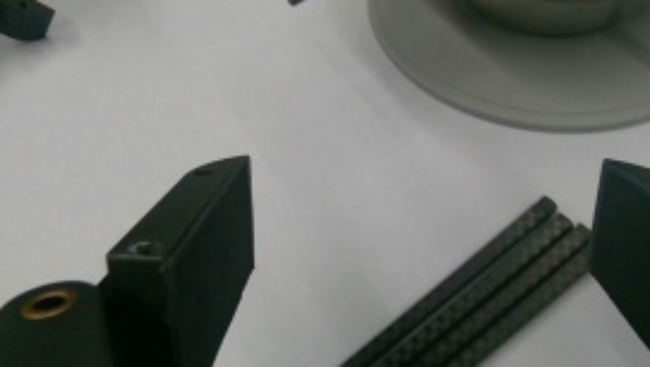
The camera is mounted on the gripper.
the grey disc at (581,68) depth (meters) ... 0.196
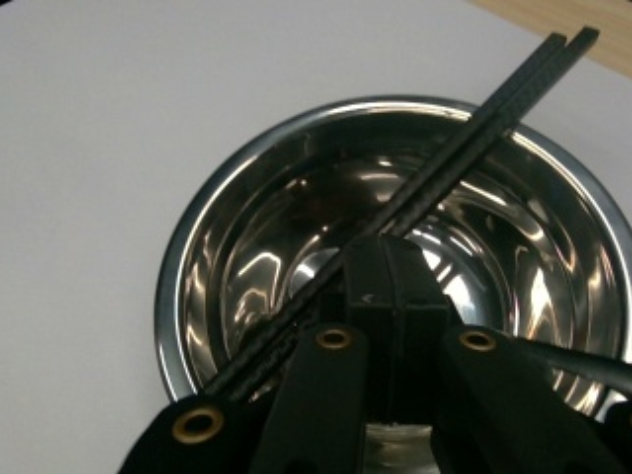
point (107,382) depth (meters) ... 0.171
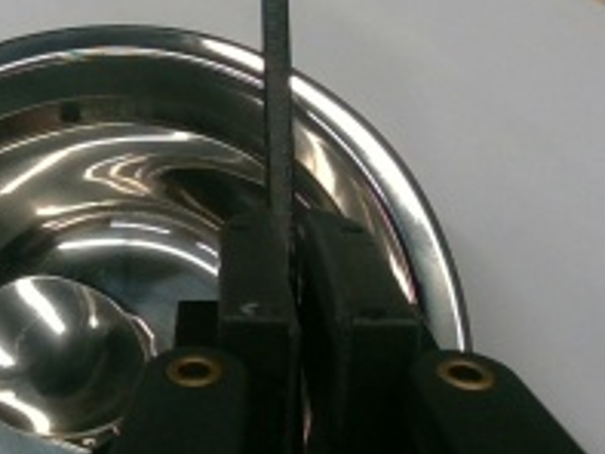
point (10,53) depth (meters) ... 0.140
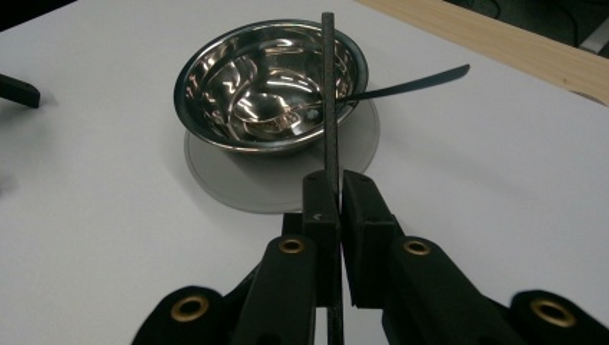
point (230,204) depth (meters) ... 0.222
